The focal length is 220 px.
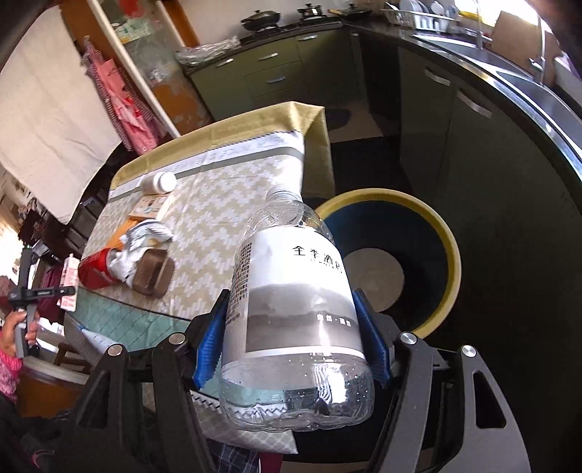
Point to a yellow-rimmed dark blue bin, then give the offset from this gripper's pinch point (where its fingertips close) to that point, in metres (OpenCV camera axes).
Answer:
(451, 262), offset (0.209, -0.008, 0.104)

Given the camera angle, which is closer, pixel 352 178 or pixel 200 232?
pixel 200 232

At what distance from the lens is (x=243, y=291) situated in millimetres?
96

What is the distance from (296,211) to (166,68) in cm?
178.6

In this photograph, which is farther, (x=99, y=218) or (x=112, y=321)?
(x=99, y=218)

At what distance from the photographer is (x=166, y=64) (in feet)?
3.520

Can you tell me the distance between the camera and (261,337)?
77mm

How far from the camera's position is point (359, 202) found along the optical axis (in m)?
0.328

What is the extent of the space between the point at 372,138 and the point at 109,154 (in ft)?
5.592

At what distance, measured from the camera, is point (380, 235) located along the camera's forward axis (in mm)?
375

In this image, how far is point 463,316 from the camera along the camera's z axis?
0.537 metres

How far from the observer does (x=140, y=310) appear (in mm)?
275

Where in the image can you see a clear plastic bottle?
(294, 291)

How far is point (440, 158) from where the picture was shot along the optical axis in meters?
0.583

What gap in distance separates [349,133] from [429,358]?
5.285ft

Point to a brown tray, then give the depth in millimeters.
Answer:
(152,274), 274 millimeters

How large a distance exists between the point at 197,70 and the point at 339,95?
1174 millimetres

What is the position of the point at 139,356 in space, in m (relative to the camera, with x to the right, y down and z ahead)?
(-0.059, 0.046, 0.066)

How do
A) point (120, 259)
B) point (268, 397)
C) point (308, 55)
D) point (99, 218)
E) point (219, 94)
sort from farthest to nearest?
point (219, 94)
point (308, 55)
point (99, 218)
point (120, 259)
point (268, 397)

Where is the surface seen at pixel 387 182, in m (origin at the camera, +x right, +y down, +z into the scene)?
(0.524, -0.303, 1.075)
